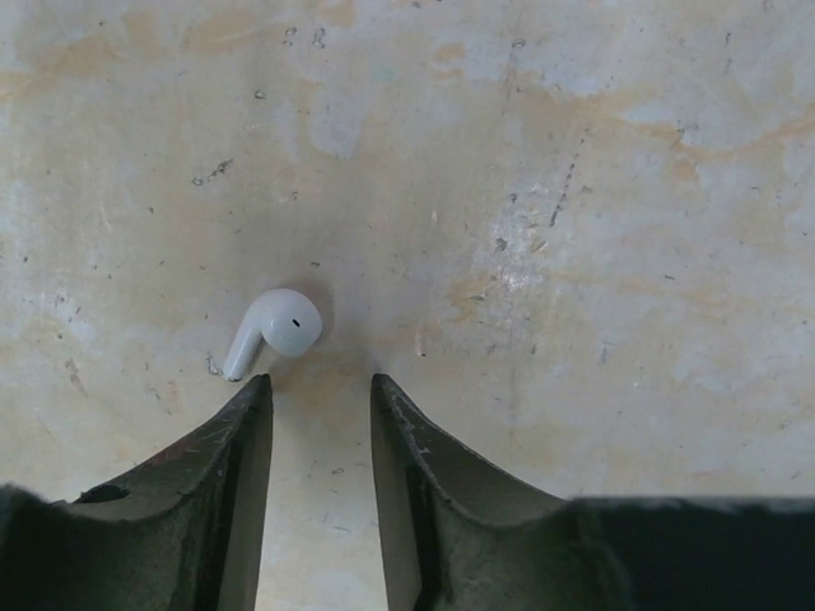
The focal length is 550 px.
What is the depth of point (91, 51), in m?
0.13
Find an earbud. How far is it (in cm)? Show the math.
Position in the image: (282, 321)
Edges: (231, 344), (316, 310)
Apparent span = sqrt((316 - 231)**2 + (344 - 310)**2) = 92 px
Physical span ~ 2.5 cm
Depth = focal length * physical span / apparent span = 550 * 2.5 / 92 = 14.9 cm
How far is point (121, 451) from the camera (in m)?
0.16
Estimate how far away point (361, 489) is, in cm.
16.1
